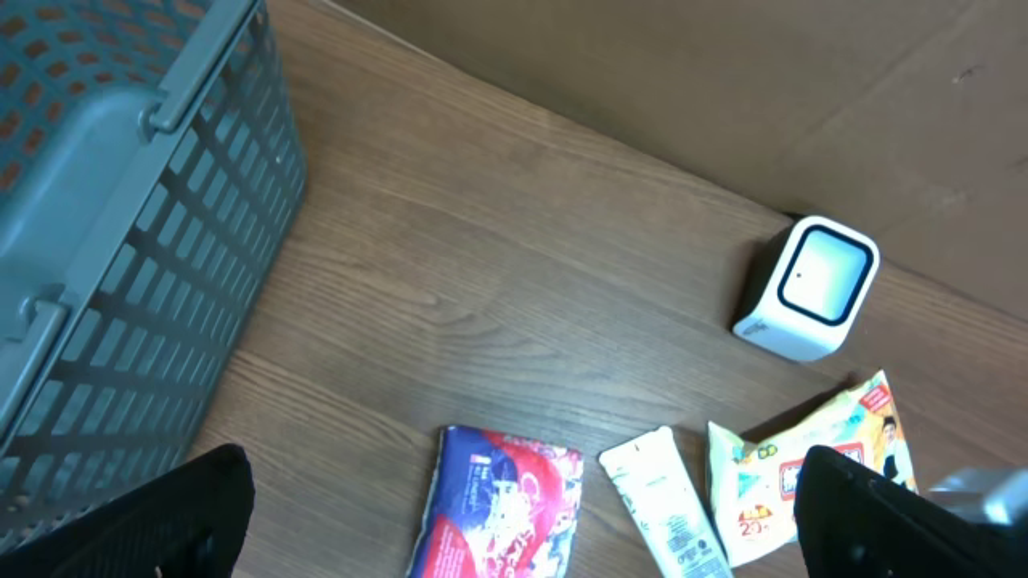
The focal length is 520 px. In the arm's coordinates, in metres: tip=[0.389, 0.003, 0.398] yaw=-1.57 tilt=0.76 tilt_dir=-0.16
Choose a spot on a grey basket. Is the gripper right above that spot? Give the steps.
Grey basket: pixel (155, 169)
Where the gripper would land: (447, 453)
Gap right in the image ~ -0.153 m
Gap up in the image ~ 0.132 m
Image right, in the arm's axes = (cos(yaw), sin(yaw)) = (cos(-1.57), sin(-1.57)) = (0.001, -1.000)
Image up, in the arm's axes = (-sin(yaw), cos(yaw)) = (1.000, 0.001)
Move = gap right * image right + gap up * image up = -0.153 * (0.001, -1.000) + 0.132 * (1.000, 0.001) = (0.132, 0.153) m
Goal = tip + move = (0.389, 0.003) + (0.132, 0.153) = (0.521, 0.156) m
Distance to move = sqrt(0.132**2 + 0.153**2) = 0.202 m
Lined up (within 0.02 m)? 0.202 >= 0.02, so no
